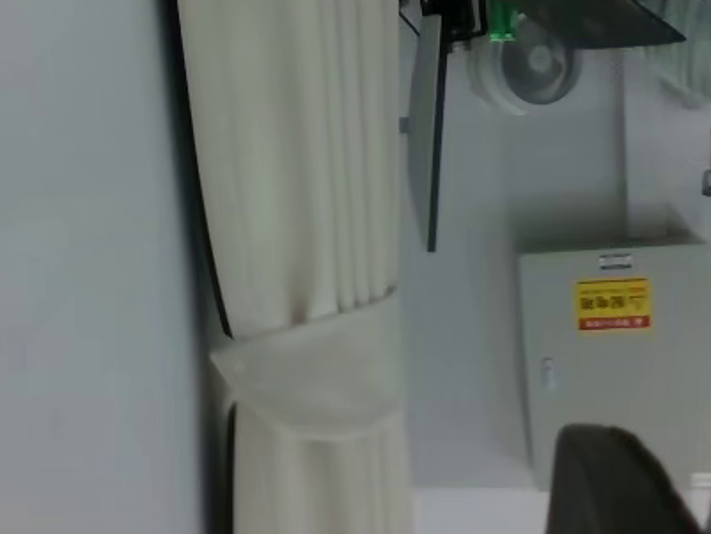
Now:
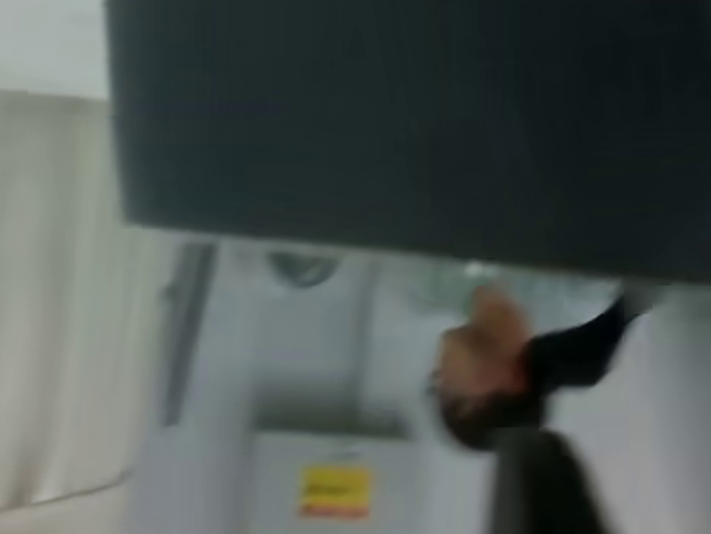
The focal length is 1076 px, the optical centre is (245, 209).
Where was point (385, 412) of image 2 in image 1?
[655, 219]
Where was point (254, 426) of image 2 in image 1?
[514, 251]
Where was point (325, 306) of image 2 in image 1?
[573, 118]
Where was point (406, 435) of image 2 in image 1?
[685, 239]
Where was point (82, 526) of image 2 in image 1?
[362, 335]
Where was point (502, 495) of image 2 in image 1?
on the gripper
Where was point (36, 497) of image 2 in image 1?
[315, 313]
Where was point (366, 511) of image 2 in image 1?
[650, 319]
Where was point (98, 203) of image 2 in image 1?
[320, 17]
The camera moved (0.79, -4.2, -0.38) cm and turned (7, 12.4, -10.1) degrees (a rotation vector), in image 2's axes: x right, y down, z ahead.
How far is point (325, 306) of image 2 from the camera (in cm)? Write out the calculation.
In image 1: (573, 118)
Lens distortion: small
Corrected for the turn = (573, 118) rotated by (-7, -12.4, 10.1) degrees = (330, 287)
Disparity in y = 287 - 306 = -19 px
Pixels from centre = 287 - 209 = 78 px
Depth = (focal length · move down - pixels from centre · move ahead) / disparity = (1076 · (-4.2) - 78 · (-0.38)) / (-19) = (-4519.2 - (-29.64)) / (-19) = -4489.56 / (-19) = 236.3 cm
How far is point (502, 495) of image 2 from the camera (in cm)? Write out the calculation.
In image 1: it moves with the camera, so can't triangulate
Depth ≈ 10.8 cm
